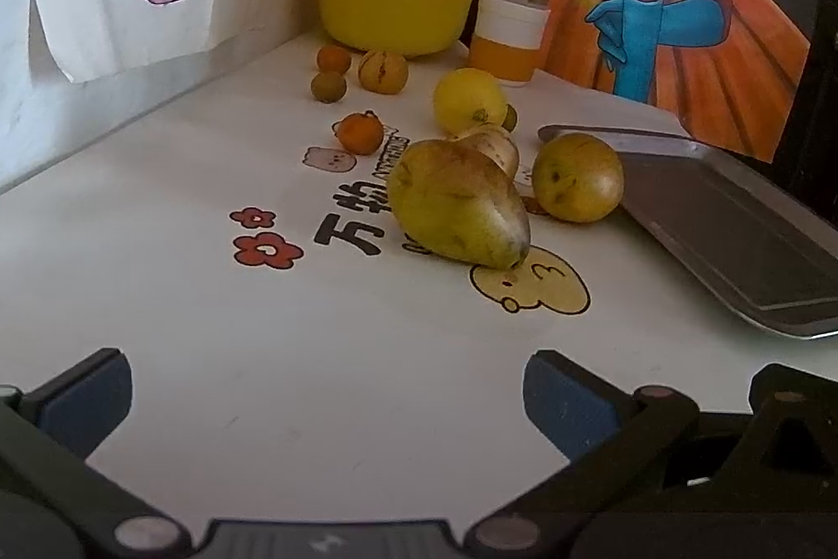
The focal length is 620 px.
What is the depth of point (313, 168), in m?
0.360
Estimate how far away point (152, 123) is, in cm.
38.4
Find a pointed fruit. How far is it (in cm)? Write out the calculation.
Location: (460, 203)
Edges: (395, 164), (529, 242)
Size in the image = sqrt((529 - 395)^2 + (242 - 164)^2) = 155 px
Actual size: about 7.1 cm
Depth = focal length * actual size / size in the image = 620 * 7.1 / 155 = 28.4 cm
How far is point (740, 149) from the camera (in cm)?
93.0
